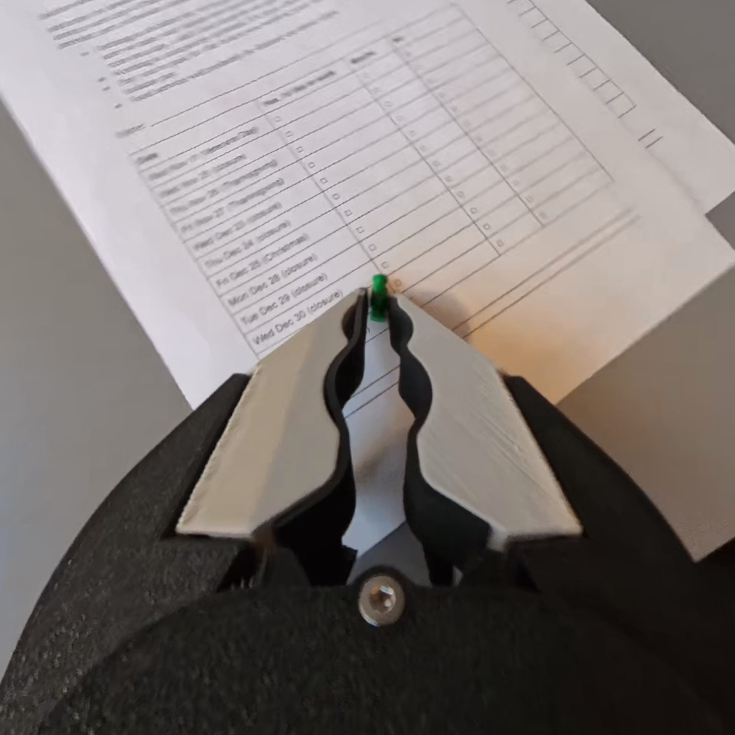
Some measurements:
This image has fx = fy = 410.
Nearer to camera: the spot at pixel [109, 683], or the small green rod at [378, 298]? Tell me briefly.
The spot at pixel [109, 683] is closer.

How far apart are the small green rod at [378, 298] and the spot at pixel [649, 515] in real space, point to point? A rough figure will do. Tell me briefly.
That's roughly 0.10 metres.

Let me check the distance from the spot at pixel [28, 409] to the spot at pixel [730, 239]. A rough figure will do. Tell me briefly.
roughly 0.28 metres

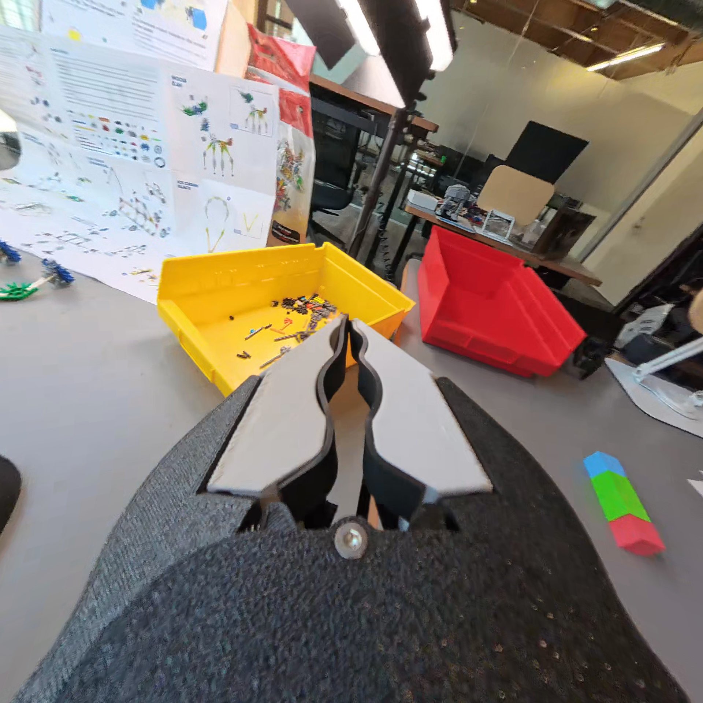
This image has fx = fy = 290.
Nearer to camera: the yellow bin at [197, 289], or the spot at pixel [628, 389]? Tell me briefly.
The yellow bin at [197, 289] is closer.

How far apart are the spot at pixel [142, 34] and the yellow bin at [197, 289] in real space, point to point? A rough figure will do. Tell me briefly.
That's roughly 0.44 metres.

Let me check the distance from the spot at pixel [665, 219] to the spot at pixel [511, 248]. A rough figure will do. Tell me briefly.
roughly 3.31 metres

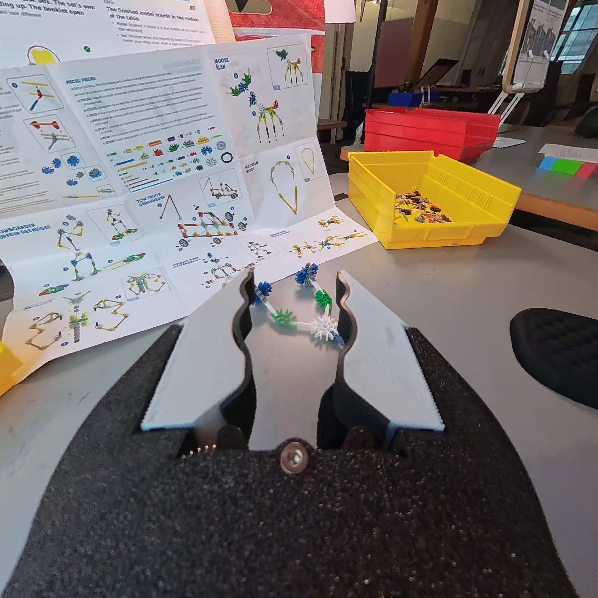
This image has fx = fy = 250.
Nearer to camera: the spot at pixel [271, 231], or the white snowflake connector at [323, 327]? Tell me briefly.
The white snowflake connector at [323, 327] is closer.

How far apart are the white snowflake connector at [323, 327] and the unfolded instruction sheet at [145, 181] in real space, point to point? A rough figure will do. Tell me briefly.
That's roughly 0.34 metres.

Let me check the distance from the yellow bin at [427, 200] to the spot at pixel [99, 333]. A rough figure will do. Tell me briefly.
roughly 0.69 metres

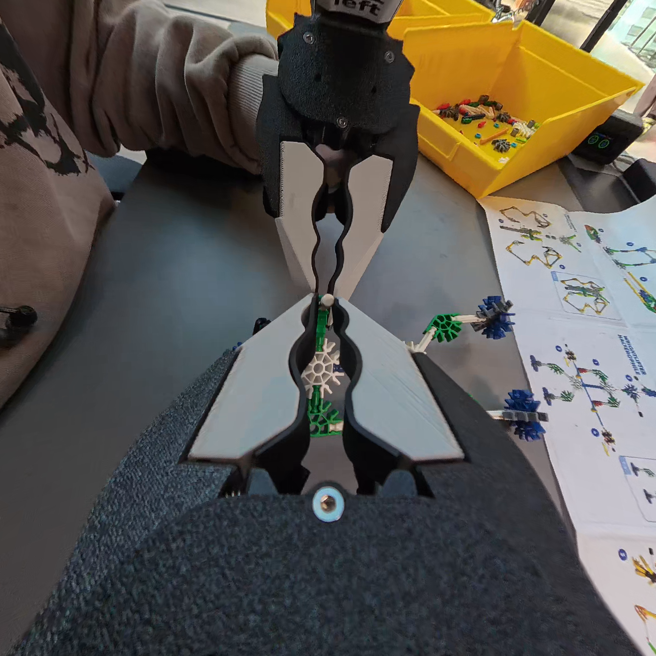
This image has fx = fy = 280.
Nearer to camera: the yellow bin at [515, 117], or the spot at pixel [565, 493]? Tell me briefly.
The spot at pixel [565, 493] is closer.

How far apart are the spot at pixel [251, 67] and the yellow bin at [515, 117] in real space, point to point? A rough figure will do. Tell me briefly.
That's roughly 0.51 metres.

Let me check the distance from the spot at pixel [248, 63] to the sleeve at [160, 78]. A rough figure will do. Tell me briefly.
roughly 0.08 metres

